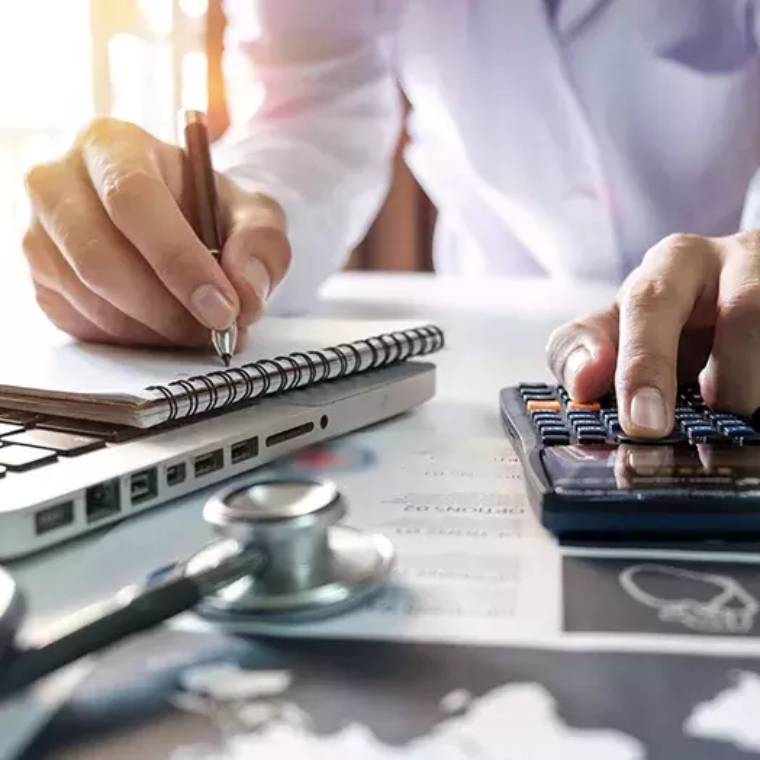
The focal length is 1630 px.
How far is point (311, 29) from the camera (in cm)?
101.3
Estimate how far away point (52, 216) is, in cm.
68.0
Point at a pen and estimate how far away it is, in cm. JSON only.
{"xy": [208, 209], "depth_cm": 70.3}
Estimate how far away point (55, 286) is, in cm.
69.1
